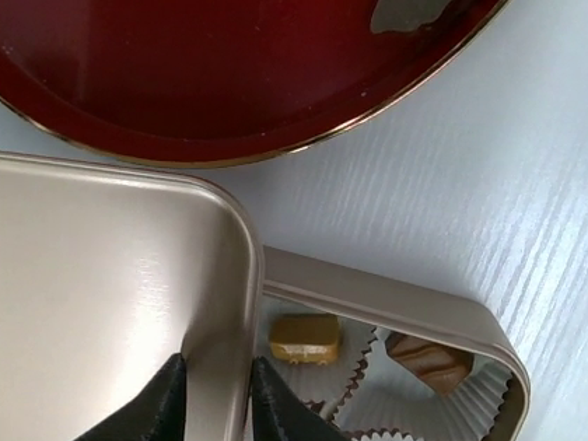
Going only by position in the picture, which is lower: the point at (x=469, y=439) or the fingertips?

The point at (x=469, y=439)

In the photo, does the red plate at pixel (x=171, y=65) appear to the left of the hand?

Yes

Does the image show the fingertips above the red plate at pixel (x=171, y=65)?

No

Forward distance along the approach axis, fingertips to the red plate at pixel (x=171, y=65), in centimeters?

15.4 centimeters

